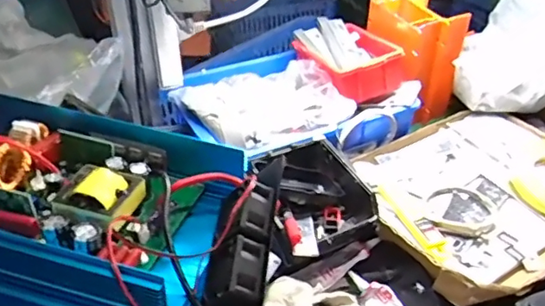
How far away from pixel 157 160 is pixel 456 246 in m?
0.354

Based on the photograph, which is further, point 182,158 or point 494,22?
point 494,22

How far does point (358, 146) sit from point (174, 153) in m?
0.376

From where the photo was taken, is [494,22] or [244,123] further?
[494,22]

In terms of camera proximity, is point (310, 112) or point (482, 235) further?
point (310, 112)

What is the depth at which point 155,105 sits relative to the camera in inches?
29.94

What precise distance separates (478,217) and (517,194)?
6.5cm

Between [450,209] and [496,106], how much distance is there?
0.207 metres

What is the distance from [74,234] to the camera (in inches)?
13.45

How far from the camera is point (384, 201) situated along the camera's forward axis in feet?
2.120

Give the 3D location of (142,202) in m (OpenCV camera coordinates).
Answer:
(-0.091, 0.035, 0.391)

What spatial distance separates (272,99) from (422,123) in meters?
0.245

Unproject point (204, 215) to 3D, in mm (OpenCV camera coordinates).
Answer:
(-50, 47, 409)

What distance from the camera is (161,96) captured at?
0.755 m

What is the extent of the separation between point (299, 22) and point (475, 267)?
3.232ft

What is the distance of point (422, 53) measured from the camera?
75.4cm

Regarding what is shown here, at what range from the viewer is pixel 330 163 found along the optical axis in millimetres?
670

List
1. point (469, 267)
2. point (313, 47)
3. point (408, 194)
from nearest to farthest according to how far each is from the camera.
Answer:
point (469, 267) → point (408, 194) → point (313, 47)

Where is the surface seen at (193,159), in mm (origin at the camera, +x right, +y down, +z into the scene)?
(-60, 6, 426)

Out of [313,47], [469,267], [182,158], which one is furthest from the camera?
[313,47]

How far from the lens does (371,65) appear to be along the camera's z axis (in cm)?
70.1

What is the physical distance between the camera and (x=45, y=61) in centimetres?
88.2

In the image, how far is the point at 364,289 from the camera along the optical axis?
57.5cm
